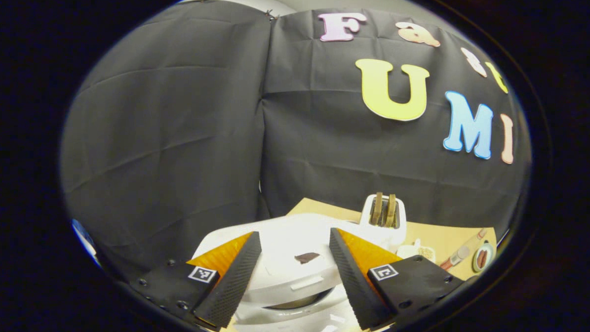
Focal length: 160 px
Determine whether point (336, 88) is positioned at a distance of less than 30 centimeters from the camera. nope
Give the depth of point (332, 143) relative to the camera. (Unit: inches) approx. 29 inches
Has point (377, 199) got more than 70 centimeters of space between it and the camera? nope
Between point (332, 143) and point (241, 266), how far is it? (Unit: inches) approx. 28 inches
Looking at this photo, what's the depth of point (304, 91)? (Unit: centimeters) approx. 73 centimeters
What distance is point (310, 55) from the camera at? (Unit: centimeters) approx. 66 centimeters
